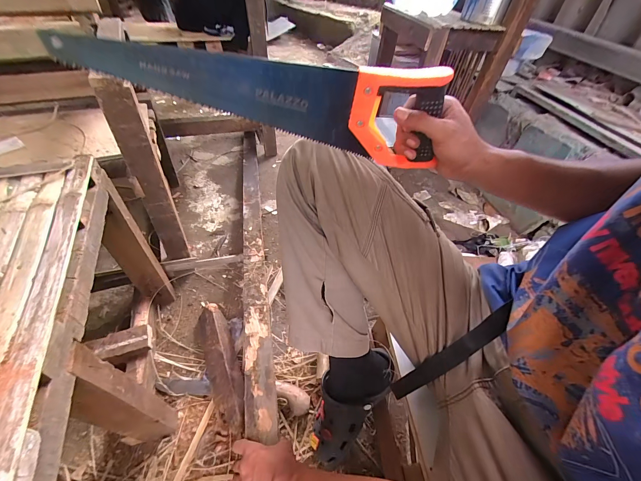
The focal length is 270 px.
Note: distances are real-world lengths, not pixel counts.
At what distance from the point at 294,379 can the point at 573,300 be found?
597 mm

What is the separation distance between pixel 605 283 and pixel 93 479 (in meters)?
0.841

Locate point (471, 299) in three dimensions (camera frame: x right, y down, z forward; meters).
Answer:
(0.217, 0.085, 0.395)

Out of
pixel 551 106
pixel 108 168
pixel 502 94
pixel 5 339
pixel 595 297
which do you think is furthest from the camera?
pixel 502 94

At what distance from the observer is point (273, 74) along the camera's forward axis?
287 millimetres

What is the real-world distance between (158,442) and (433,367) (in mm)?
585

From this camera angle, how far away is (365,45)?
90.88 inches

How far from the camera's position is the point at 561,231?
0.347 metres

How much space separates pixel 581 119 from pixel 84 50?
1.258 m

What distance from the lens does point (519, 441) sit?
287mm

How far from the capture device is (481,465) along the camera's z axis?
284 millimetres

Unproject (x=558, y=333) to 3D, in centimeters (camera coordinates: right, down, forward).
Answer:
(22.1, 8.7, 25.6)

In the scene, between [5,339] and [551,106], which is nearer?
[5,339]

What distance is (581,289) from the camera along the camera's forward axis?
0.239 meters

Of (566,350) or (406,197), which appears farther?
(406,197)

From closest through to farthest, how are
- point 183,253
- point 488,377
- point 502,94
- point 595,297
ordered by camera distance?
point 595,297, point 488,377, point 183,253, point 502,94

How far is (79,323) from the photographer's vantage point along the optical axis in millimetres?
332

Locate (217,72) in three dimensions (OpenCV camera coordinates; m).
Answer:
(-0.106, -0.172, 0.283)

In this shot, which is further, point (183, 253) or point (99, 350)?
point (183, 253)

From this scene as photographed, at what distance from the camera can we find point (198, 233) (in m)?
0.965

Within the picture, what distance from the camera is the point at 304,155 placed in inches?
14.82

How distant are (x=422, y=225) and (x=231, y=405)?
53.4 centimetres

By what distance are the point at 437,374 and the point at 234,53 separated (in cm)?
124.7
